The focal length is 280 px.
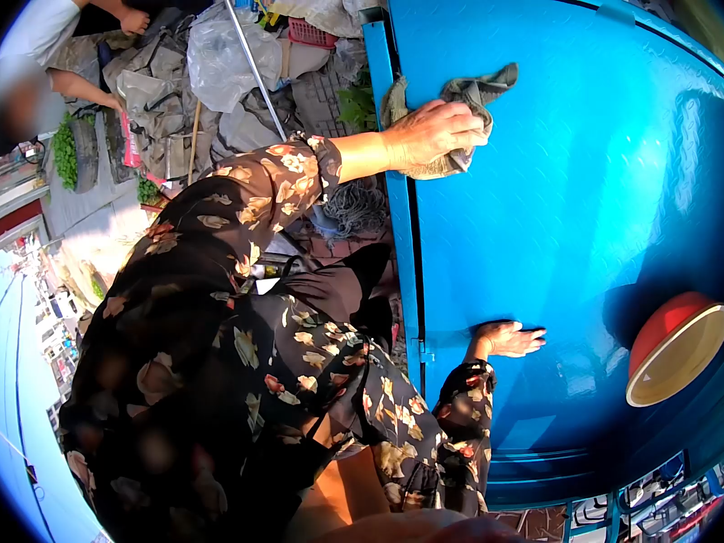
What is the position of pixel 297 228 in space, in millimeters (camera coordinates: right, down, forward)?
(-306, -203, 1287)

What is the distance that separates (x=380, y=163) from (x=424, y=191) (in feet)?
0.418

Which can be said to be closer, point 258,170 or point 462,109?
point 258,170

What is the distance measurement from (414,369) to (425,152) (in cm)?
61.1

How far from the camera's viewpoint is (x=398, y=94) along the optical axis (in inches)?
13.67

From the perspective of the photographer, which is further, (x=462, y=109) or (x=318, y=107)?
(x=318, y=107)

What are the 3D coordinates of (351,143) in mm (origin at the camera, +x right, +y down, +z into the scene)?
(-14, -158, 320)

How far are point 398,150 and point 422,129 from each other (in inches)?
1.74

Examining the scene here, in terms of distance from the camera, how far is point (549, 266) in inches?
17.52

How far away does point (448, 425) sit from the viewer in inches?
13.98

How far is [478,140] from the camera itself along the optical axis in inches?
13.42

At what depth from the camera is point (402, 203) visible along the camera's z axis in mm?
486

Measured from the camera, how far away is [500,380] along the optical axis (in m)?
0.655

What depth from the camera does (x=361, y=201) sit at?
3.640ft

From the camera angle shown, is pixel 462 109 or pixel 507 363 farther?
pixel 507 363

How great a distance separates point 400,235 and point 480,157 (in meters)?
0.213

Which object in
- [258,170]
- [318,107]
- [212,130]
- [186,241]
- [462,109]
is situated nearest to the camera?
[186,241]

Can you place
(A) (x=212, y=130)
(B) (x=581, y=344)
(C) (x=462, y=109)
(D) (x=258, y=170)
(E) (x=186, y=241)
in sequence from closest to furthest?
(E) (x=186, y=241), (D) (x=258, y=170), (C) (x=462, y=109), (B) (x=581, y=344), (A) (x=212, y=130)

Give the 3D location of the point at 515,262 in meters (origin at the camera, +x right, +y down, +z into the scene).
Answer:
(0.284, -0.015, 0.461)

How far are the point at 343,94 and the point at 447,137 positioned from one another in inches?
12.68

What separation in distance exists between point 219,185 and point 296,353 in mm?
175

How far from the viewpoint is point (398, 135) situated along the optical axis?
343 mm

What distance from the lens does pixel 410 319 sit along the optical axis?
649 mm
